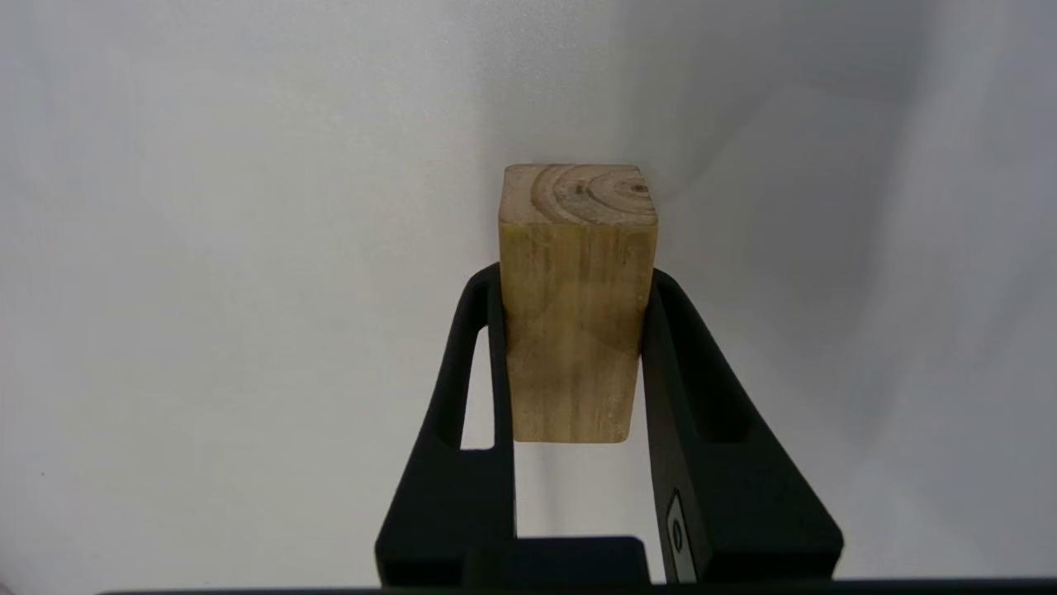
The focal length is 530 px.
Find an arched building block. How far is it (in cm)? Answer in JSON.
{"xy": [578, 305], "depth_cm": 10.7}
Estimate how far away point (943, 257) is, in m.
0.124
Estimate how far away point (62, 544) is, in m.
0.279
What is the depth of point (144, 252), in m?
0.165
